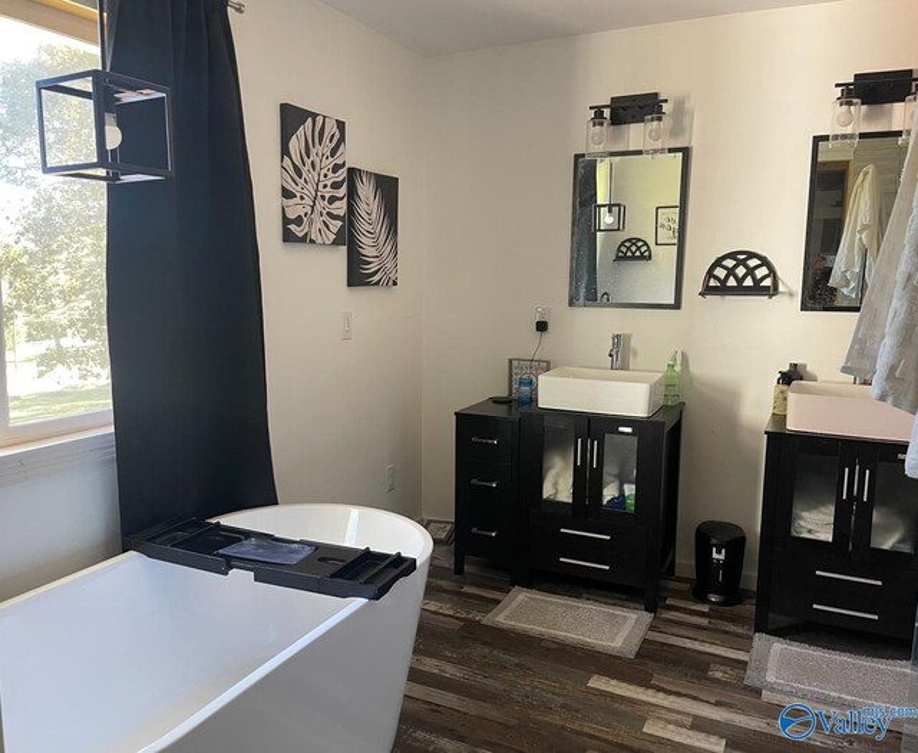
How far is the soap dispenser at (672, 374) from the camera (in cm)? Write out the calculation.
Endpoints: (673, 351), (672, 405)
Physical size ≈ 23.8 cm
Size in pixels = √((673 - 672)² + (405 - 351)²) = 54 px
Focal length ≈ 760 px
Depth = focal length × physical size / size in pixels = 760 × 23.8 / 54 = 335.0 cm
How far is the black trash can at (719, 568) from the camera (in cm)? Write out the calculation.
Endpoints: (721, 521), (714, 604)
Physical size ≈ 35.0 cm
Size in pixels = √((721 - 714)² + (604 - 521)²) = 83 px
Depth = focal length × physical size / size in pixels = 760 × 35.0 / 83 = 320.5 cm
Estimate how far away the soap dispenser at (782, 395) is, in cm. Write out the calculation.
Endpoints: (787, 369), (776, 415)
Physical size ≈ 19.4 cm
Size in pixels = √((787 - 776)² + (415 - 369)²) = 47 px
Depth = focal length × physical size / size in pixels = 760 × 19.4 / 47 = 313.7 cm
